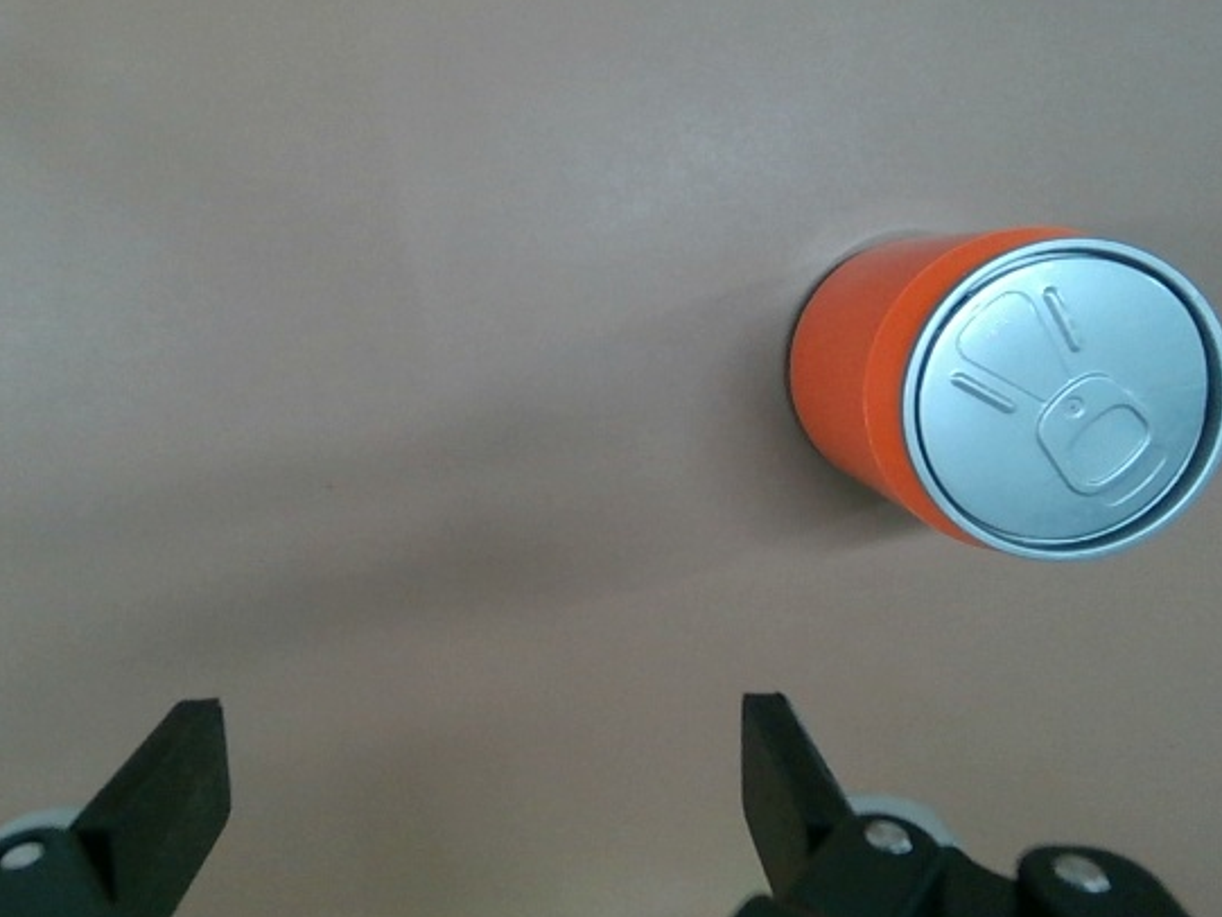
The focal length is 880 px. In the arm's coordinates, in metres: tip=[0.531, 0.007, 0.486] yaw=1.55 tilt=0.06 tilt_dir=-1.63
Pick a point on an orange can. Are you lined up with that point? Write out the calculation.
Orange can: at (1010, 394)
Going straight down, the gripper lands at: (562, 394)
Error right in the picture ≈ 0.236 m
Error up in the picture ≈ 0.021 m
Picture right, in the arm's axes = (cos(yaw), sin(yaw)) = (cos(1.55), sin(1.55)) = (0.021, 1.000)
Picture up, in the arm's axes = (-sin(yaw), cos(yaw)) = (-1.000, 0.021)
Move = error right × picture right + error up × picture up = 0.236 × (0.021, 1.000) + 0.021 × (-1.000, 0.021) = (-0.016, 0.236) m
Target = tip + move = (0.531, 0.007) + (-0.016, 0.236) = (0.515, 0.243) m
Length of the move = √((-0.016)² + 0.236²) = 0.237 m
Lined up (within 0.02 m)? 0.237 ≥ 0.02, so no
